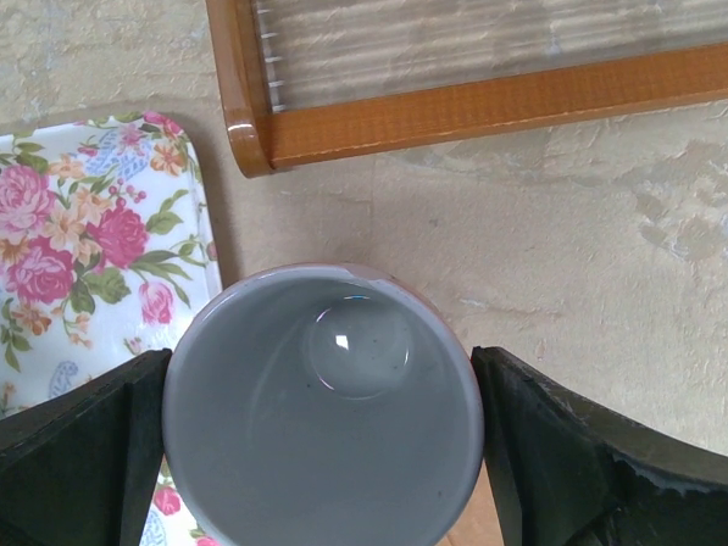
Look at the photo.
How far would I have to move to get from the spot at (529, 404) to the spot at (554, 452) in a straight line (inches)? 1.0 inches.
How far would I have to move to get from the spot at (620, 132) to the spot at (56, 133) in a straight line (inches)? 9.3 inches.
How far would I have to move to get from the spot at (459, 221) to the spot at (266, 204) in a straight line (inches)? 3.3 inches.
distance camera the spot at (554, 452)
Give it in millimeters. 76 millimeters.
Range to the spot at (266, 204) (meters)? 0.228 meters.
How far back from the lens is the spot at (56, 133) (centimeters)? 21.2 centimeters.
